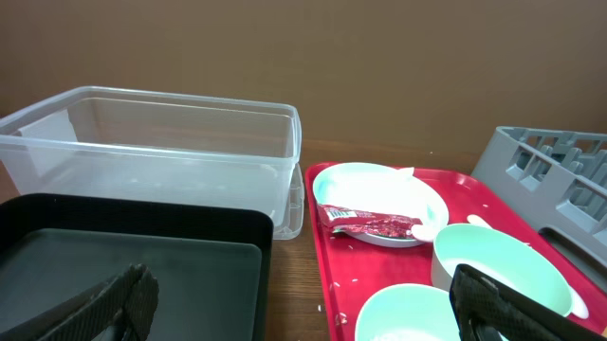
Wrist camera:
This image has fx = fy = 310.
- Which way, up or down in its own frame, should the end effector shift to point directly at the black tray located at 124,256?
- Down.
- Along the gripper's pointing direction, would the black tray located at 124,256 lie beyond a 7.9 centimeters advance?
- Yes.
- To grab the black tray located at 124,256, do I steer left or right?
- Left.
